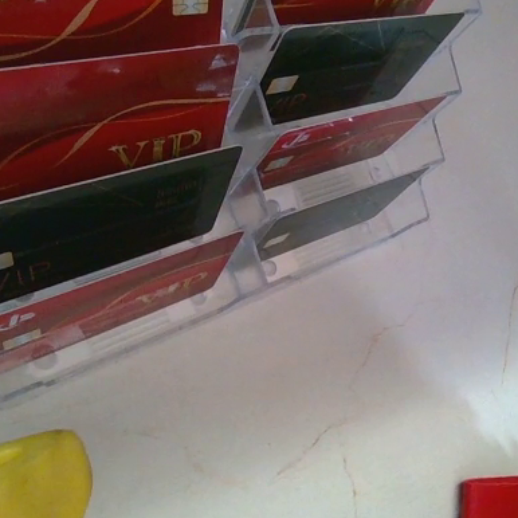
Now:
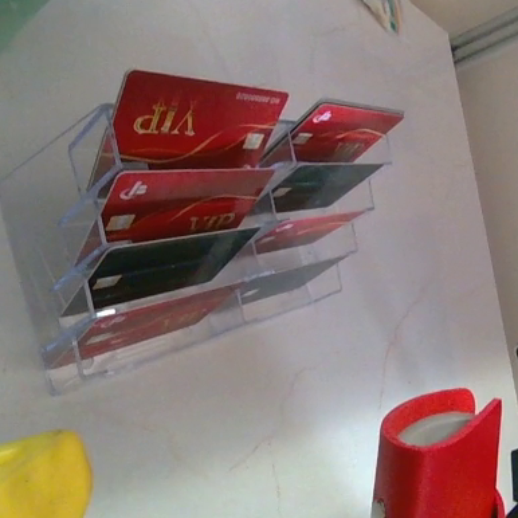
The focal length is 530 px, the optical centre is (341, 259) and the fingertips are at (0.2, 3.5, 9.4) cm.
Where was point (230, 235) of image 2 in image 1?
[200, 164]
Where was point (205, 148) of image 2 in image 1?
[91, 22]
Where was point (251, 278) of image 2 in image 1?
[264, 222]
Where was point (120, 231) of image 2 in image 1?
out of view
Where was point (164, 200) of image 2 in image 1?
[26, 126]
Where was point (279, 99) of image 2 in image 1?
out of view
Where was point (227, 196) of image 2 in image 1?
[163, 103]
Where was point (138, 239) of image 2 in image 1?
[2, 196]
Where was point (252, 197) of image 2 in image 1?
[221, 99]
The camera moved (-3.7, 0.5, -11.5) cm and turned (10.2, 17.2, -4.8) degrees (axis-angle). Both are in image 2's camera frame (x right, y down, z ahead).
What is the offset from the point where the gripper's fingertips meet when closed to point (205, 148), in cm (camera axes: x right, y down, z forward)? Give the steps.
In image 1: (91, 22)
Lens distortion: small
Corrected for the turn = (91, 22) rotated by (-10.2, -17.2, 4.8) degrees = (-92, 63)
Disparity in x = -92 - 205 = -297 px
Pixels from centre = -92 - 341 = -433 px
Depth = (focal length * move right - pixels from centre * move ahead) / disparity = (530 * (-3.7) - (-433) * (-11.5)) / (-297) = (-1961 - 4979.5) / (-297) = -6940.5 / (-297) = 23.4 cm
Right of the camera = (x - centre x) * depth / focal length = (205 - 341) * 23.4 / 530 = -6.0 cm
Down from the camera = (y - centre y) * depth / focal length = (148 - 259) * 23.4 / 530 = -4.9 cm
From the fingertips = (right, down, depth) - fingertips = (-6.0, -4.9, 23.4) - (0.2, 3.5, 9.4) = (-6.2, -8.4, 14.0) cm
Between the fingers? no
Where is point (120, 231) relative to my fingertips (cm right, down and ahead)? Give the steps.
In image 1: out of view, so can't triangulate
Estimated depth: about 21.4 cm
Right of the camera = (x - centre x) * depth / focal length = (120 - 341) * 21.4 / 530 = -8.9 cm
Down from the camera = (y - centre y) * depth / focal length = (231 - 259) * 21.4 / 530 = -1.1 cm
From the fingertips = (right, down, depth) - fingertips = (-8.9, -1.1, 21.4) - (0.2, 3.5, 9.4) = (-9.1, -4.6, 12.0) cm
Between the fingers? no
